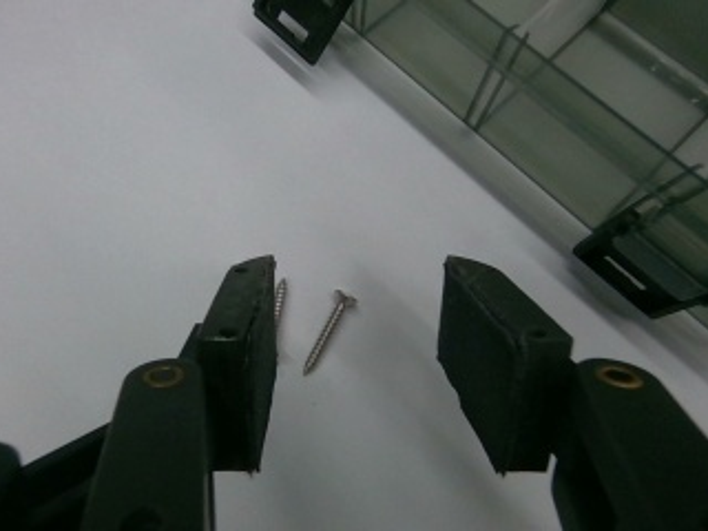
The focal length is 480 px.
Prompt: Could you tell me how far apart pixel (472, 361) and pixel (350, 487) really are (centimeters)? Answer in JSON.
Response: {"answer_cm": 5.7}

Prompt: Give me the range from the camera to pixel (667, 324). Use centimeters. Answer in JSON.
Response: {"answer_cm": 13.7}

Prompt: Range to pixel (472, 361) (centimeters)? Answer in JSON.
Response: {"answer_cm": 8.8}

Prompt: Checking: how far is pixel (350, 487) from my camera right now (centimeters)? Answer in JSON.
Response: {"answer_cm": 12.3}

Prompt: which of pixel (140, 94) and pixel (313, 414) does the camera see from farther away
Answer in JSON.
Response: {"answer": "pixel (140, 94)"}

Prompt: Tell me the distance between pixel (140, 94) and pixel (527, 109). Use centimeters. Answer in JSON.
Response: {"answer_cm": 11.6}

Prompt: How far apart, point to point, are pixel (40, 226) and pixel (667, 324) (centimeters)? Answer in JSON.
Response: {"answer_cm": 18.1}

